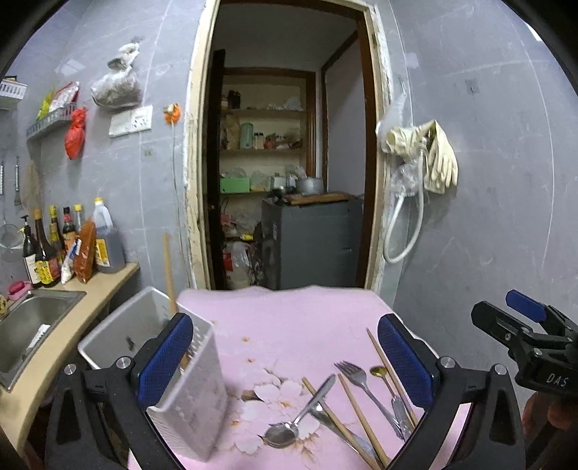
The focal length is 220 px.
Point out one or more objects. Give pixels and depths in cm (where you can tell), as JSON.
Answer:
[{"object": "wooden chopstick", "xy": [169, 274]}, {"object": "grey cabinet", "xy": [310, 242], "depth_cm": 117.9}, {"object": "fork", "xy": [361, 383], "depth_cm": 26.8}, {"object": "sink", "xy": [25, 325]}, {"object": "small gold spoon", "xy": [379, 372], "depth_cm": 29.0}, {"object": "white perforated utensil holder", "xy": [187, 394], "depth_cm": 14.1}]

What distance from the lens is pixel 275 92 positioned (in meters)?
1.72

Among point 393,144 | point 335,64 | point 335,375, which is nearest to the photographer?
point 335,375

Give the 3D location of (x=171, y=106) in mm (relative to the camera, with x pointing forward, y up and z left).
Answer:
(517, 457, 359)

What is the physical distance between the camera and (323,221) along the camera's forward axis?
1.17 m

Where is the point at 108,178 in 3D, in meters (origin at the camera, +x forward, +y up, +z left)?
(0.558, 0.255, 0.616)

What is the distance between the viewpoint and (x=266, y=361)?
32.0 centimetres

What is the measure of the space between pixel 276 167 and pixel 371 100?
132.5 centimetres

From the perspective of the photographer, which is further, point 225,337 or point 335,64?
point 335,64

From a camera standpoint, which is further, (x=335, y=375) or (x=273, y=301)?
(x=273, y=301)

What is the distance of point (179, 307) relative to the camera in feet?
0.68

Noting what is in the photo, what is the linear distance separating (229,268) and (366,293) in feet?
4.17

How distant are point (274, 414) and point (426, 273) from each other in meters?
0.76

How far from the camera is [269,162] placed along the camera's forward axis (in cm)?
194.2

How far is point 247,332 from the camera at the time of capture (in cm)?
38.0

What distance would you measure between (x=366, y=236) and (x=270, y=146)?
4.470 feet

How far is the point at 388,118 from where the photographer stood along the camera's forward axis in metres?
0.65

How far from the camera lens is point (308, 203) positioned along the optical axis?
1.14 m
